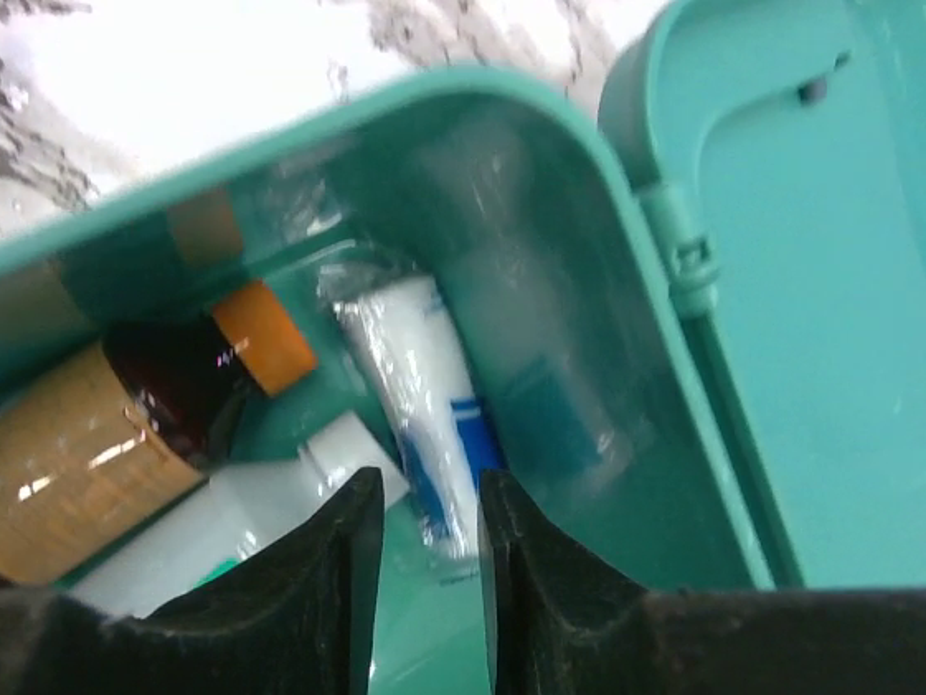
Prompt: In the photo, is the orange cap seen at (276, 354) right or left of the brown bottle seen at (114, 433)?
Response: right

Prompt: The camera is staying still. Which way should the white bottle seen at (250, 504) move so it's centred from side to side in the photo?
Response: right

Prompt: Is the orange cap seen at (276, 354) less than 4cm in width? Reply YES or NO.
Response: YES

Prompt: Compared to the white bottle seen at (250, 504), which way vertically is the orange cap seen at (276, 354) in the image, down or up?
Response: up

